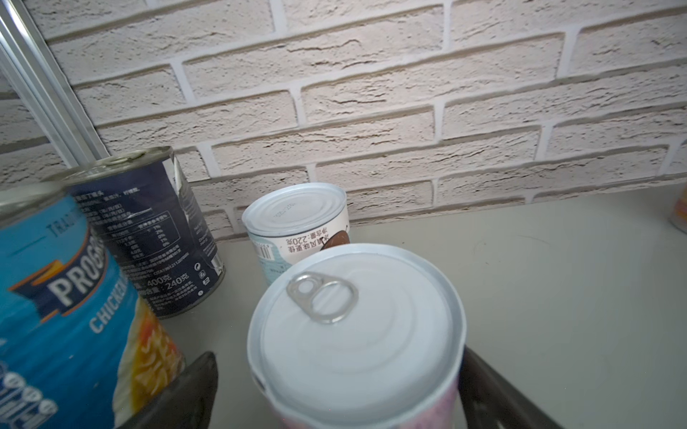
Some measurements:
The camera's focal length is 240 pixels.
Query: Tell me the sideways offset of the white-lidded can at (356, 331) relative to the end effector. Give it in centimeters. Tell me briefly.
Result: Something like 0.7 cm to the right.
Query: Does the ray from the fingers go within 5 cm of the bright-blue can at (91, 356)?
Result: no
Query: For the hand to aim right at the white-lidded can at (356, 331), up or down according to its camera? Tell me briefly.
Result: In the picture, up.
